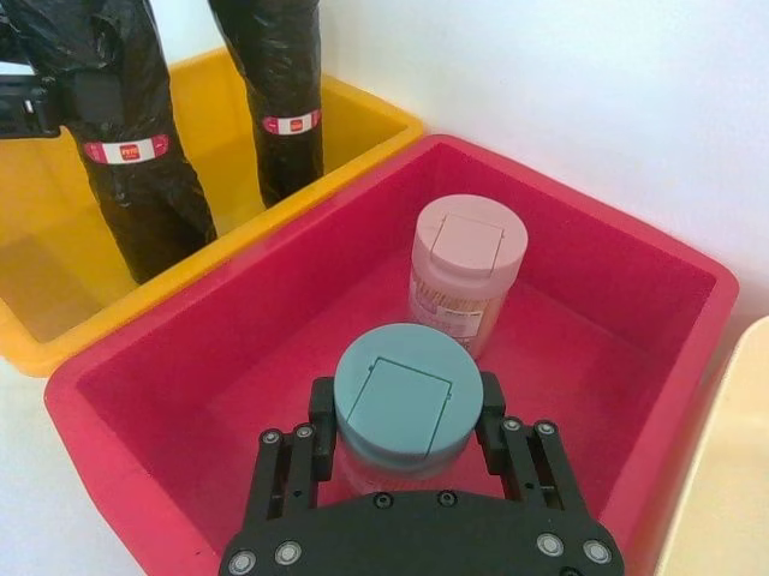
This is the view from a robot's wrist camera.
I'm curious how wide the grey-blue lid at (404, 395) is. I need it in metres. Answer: 0.047 m
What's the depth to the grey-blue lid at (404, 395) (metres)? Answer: 0.151 m
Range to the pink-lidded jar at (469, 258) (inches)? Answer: 7.8 in
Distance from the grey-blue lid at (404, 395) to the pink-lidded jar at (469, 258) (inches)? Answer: 2.8 in
